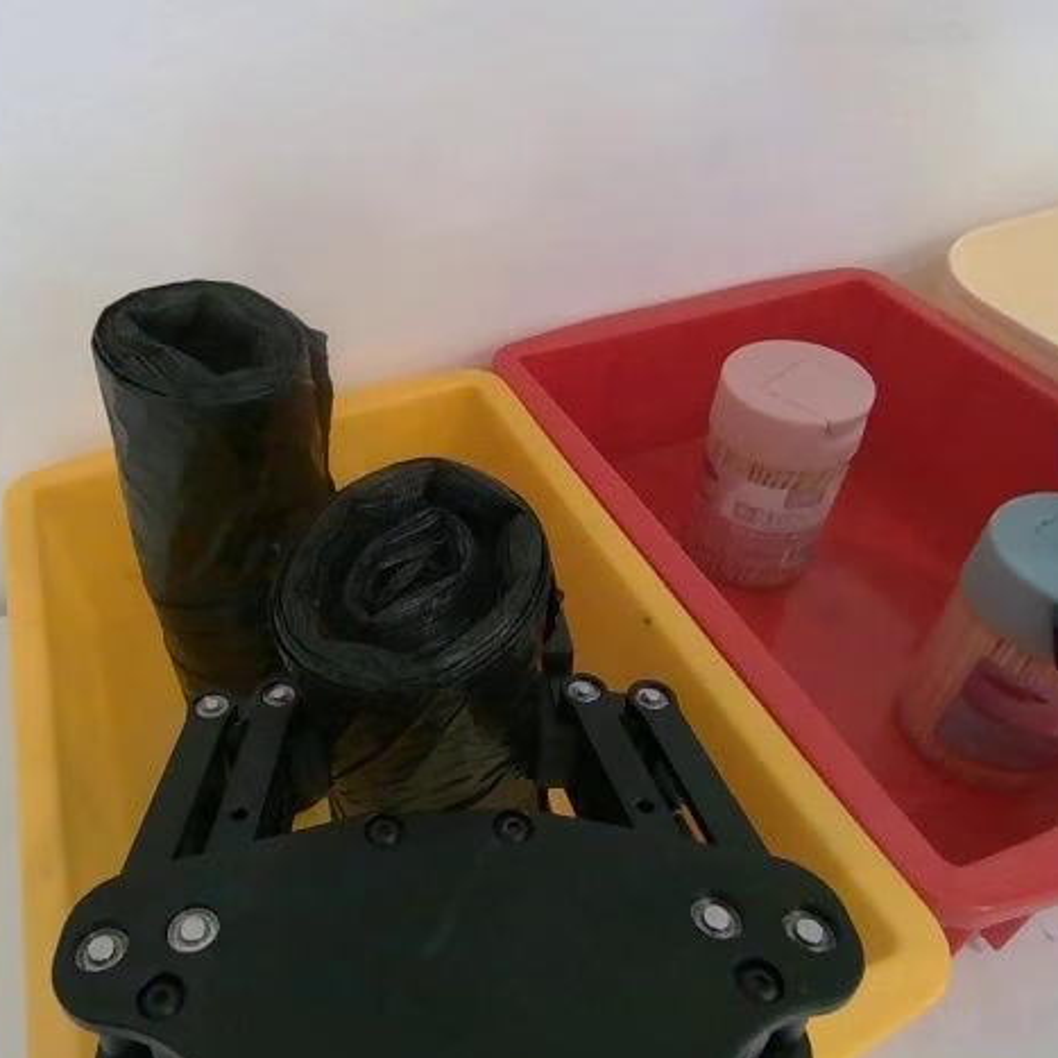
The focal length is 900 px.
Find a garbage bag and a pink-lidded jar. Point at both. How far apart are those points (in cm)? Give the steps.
Garbage bag: pixel (211, 374), depth ≈ 18.2 cm
Pink-lidded jar: pixel (791, 402), depth ≈ 30.3 cm
Offset across the image ≈ 17.3 cm
Depth offset = 30.3 - 18.2 = 12.1 cm
Distance = sqrt(offset across the image^2 + depth offset^2) = sqrt(17.3^2 + 12.1^2) = 21.1 cm
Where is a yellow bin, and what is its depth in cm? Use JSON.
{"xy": [100, 712], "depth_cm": 29.9}
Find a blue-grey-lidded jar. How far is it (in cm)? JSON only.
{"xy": [993, 712], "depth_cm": 25.9}
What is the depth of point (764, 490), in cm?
31.9
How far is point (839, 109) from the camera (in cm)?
34.6
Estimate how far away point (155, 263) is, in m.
0.287
